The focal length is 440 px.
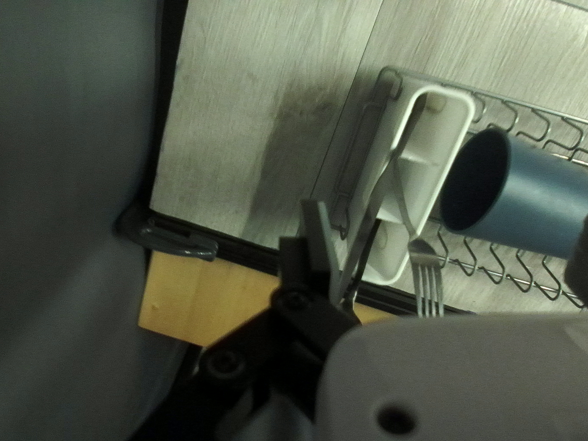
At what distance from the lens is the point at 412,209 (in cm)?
34.5

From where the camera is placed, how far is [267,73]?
1.299ft

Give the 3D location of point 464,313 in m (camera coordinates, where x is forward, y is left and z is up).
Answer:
(0.482, -0.183, -0.100)

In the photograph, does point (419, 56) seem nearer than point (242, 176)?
Yes

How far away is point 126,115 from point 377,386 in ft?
1.17

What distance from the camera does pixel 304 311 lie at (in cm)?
10.2

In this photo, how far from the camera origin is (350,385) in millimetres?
71

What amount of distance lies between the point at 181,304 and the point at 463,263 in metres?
0.32

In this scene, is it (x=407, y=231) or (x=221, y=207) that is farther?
(x=221, y=207)

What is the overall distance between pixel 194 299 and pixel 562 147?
0.40m

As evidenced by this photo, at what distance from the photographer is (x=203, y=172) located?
1.441ft

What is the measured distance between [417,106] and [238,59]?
0.17 meters

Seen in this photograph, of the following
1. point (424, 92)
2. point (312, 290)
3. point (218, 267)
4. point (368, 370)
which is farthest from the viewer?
point (218, 267)

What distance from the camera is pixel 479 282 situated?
470 mm

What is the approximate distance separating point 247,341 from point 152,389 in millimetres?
543

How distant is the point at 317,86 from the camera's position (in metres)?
0.40

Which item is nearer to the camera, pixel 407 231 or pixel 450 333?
pixel 450 333

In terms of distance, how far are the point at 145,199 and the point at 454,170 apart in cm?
30.4

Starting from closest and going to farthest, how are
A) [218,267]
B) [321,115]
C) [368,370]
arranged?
[368,370], [321,115], [218,267]

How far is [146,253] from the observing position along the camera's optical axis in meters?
0.51

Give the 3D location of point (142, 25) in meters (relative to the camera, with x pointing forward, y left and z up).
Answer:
(0.360, 0.126, 0.163)

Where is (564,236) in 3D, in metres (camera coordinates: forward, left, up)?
(0.332, -0.197, -0.012)

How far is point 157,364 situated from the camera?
573 millimetres
